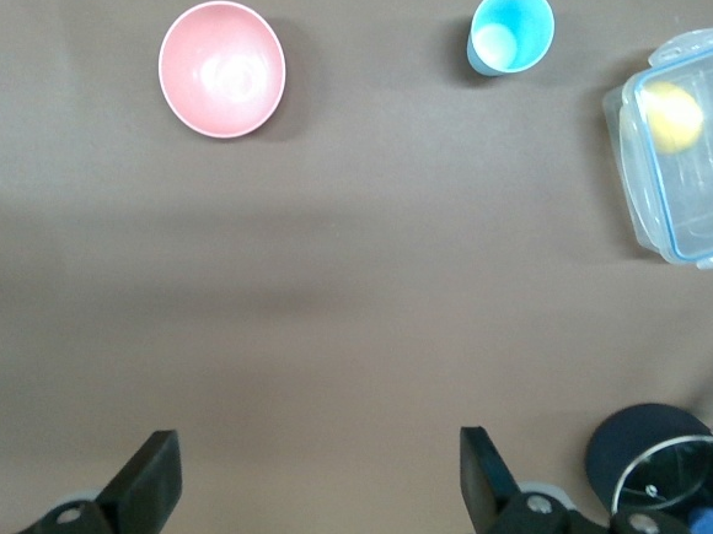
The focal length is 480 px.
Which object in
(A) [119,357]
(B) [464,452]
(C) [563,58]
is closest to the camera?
(B) [464,452]

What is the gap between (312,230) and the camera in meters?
0.571

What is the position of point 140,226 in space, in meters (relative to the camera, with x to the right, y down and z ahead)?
(-0.266, -0.050, 0.582)

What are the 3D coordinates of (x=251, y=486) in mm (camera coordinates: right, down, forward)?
(-143, 298, 643)

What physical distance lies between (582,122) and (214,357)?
0.525 metres

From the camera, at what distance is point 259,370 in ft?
2.007

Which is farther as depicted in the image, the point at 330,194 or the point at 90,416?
the point at 90,416

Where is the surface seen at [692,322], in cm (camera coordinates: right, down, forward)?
(40.7, 6.7, 57.4)

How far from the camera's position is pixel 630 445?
54.1cm

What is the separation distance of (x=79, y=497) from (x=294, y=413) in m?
0.339

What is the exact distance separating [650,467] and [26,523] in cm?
82.2

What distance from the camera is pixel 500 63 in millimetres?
513

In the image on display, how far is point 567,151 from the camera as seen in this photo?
0.538 m

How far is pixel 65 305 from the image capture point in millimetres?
613

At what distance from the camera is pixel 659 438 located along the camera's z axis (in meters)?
0.524

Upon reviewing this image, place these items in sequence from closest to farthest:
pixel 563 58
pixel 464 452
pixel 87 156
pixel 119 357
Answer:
pixel 464 452 < pixel 563 58 < pixel 87 156 < pixel 119 357

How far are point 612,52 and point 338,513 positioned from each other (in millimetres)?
660

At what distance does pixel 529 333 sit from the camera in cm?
58.5

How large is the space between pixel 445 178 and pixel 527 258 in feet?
0.450

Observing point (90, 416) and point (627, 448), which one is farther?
point (90, 416)

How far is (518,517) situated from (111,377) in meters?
0.642

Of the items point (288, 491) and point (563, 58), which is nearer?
point (563, 58)

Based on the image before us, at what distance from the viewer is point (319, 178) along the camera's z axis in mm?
561
